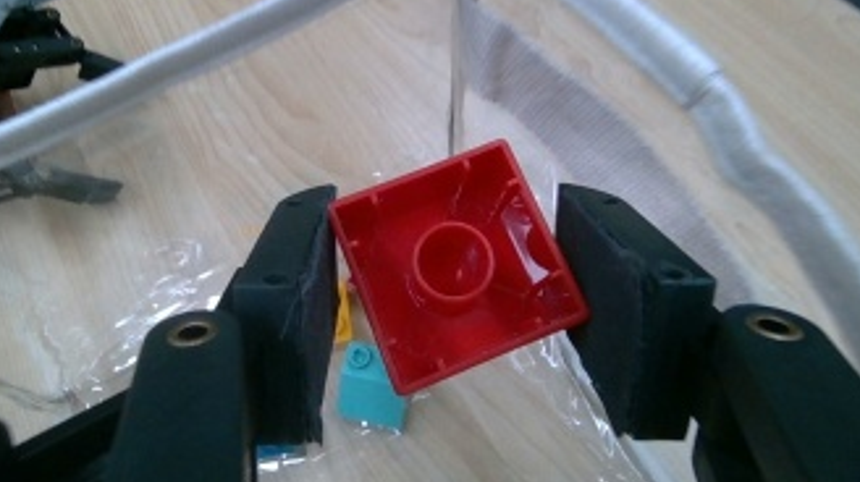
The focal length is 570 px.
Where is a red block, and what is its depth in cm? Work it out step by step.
Position in the image: (462, 276)
Edge pixels: (362, 301), (547, 227)
Size in pixels = sqrt((547 - 362)**2 + (301 - 227)**2) = 199 px
Physical size ~ 3.3 cm
Distance = focal length * physical size / size in pixels = 570 * 3.3 / 199 = 9.5 cm
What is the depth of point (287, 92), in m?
0.381
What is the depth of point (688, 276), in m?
0.071
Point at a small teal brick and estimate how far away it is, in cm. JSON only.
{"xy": [368, 404], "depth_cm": 26.6}
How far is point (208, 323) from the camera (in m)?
0.069
